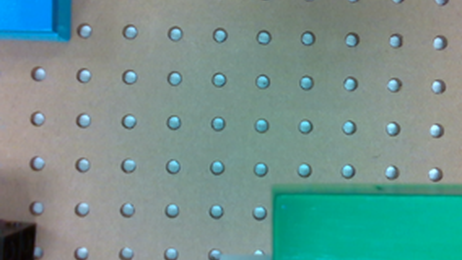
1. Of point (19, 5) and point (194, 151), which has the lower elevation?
Point (194, 151).
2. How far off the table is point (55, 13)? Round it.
1 inch.
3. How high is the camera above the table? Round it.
11 inches.
